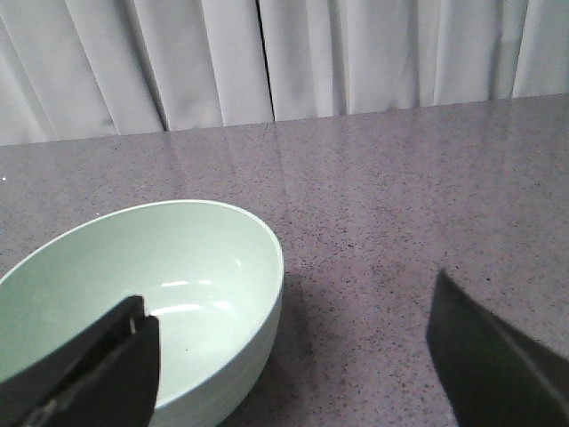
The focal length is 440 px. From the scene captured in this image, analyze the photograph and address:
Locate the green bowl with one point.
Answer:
(142, 294)

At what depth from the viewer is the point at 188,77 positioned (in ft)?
2.424

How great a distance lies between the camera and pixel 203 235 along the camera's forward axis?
13.99 inches

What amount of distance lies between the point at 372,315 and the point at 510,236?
0.554 ft

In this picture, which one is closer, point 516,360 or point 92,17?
point 516,360

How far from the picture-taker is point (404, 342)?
1.103 ft

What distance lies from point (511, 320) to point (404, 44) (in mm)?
476

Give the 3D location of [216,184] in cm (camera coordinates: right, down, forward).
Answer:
(-8.9, -2.5, 59.4)

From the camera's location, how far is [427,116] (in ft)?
2.267

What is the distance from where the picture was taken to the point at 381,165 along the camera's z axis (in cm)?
57.6

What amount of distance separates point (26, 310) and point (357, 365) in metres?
0.236

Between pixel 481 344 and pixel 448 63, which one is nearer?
pixel 481 344

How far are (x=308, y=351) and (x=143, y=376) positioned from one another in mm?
250

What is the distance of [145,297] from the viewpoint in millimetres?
370

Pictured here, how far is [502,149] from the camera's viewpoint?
0.572m

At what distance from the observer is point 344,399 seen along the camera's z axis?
30.2 cm

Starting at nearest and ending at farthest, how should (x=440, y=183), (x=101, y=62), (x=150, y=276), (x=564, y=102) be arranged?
(x=150, y=276) < (x=440, y=183) < (x=564, y=102) < (x=101, y=62)

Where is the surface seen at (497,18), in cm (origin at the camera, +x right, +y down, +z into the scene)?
(31.5, -27.0, 64.6)
